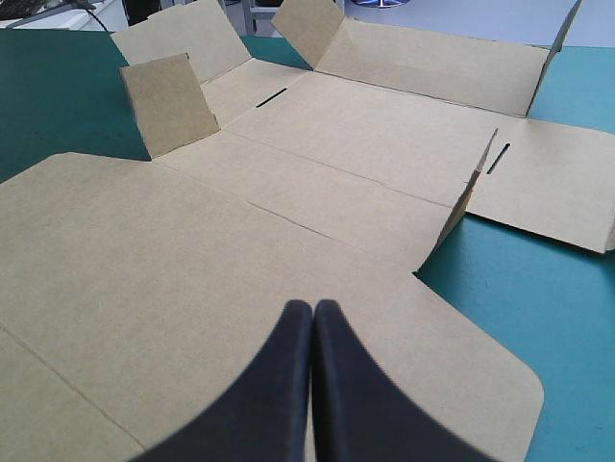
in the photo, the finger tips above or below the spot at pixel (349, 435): above
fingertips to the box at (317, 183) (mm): 325
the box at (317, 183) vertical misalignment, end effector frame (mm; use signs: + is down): 61
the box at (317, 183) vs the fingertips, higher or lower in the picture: higher
